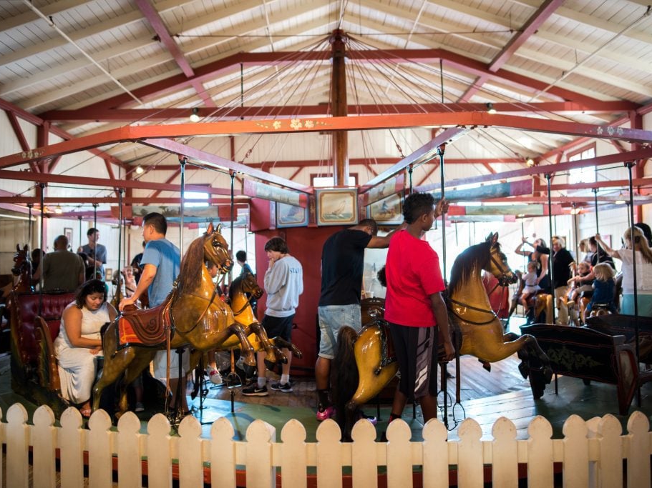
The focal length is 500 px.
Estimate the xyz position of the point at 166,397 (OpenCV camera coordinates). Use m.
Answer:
(-1.21, 1.16, 3.79)

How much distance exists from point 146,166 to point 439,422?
17226 millimetres

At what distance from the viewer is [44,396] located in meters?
4.47

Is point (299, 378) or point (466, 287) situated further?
point (299, 378)

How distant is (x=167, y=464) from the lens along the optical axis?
2.43 meters

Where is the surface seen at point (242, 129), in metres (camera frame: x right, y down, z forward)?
(-0.56, -0.77, 3.37)

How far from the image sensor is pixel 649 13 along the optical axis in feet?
25.0

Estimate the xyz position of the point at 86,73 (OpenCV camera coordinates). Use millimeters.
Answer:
(-4843, -3455, 10088)

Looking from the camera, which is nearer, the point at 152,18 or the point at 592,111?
the point at 152,18

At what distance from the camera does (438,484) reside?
2351 mm

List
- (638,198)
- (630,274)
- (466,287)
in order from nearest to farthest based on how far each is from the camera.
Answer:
(466,287) < (630,274) < (638,198)

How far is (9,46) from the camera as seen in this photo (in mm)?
8334

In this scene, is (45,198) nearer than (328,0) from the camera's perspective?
Yes

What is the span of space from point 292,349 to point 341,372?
0.49 metres

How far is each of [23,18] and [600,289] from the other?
30.8 ft

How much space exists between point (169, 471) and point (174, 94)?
11.9 m

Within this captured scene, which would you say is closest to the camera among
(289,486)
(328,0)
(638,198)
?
(289,486)

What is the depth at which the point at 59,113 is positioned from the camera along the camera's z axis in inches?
449

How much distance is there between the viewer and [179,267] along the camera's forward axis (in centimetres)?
430

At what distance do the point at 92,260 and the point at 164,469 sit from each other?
7.69 metres

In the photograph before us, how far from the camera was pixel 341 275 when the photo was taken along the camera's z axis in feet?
13.6

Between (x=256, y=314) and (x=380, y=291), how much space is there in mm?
2057

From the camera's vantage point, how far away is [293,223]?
22.2ft
